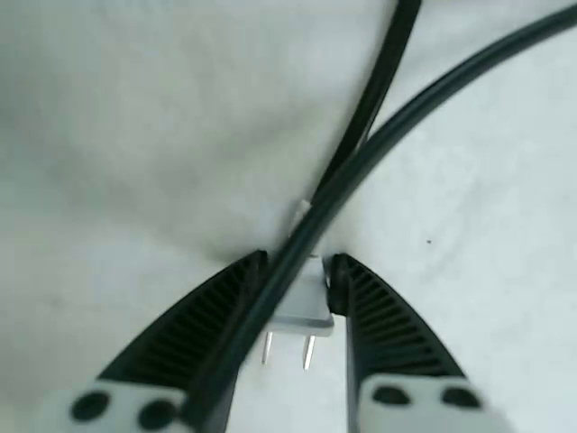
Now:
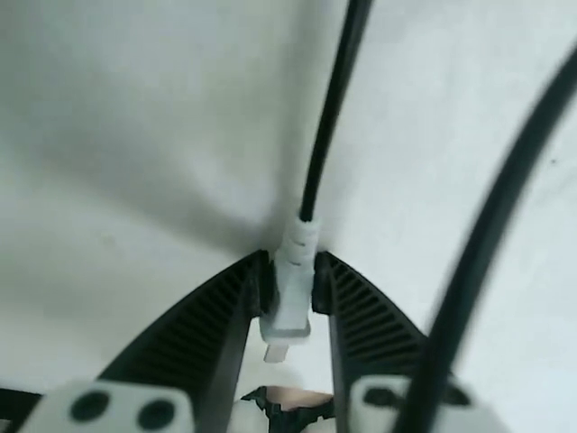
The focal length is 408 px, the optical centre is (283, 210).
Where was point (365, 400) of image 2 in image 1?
on the gripper
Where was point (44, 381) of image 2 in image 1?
out of view
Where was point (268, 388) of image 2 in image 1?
out of view
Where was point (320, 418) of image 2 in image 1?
out of view
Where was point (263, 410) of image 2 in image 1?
out of view
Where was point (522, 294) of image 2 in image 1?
hidden
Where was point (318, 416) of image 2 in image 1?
out of view
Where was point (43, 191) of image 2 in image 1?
out of view
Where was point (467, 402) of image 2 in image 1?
on the gripper
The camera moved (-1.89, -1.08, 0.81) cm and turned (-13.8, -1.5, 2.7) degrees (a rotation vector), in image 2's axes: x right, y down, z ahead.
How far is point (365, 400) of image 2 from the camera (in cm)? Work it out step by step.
Match in image 1: it moves with the camera, so can't triangulate
Estimated depth ≈ 7.5 cm
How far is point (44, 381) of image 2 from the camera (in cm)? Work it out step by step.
Match in image 1: out of view, so can't triangulate
Estimated depth ≈ 20.1 cm
